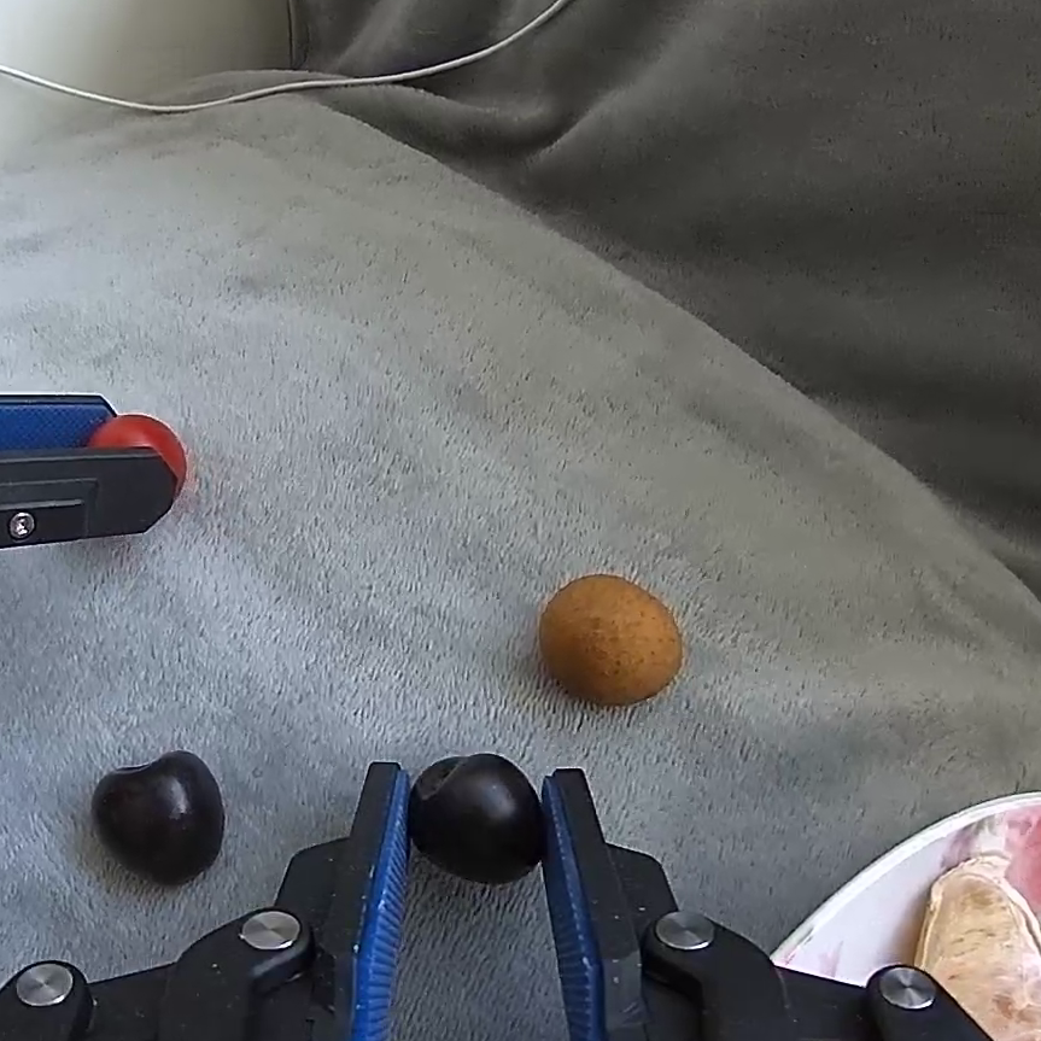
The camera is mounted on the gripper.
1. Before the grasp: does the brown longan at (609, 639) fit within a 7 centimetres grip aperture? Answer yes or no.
yes
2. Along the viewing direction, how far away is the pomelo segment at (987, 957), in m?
0.096
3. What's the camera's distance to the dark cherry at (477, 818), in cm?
11.5
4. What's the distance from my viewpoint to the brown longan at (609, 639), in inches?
5.3
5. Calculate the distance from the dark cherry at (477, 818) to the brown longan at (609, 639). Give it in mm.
42
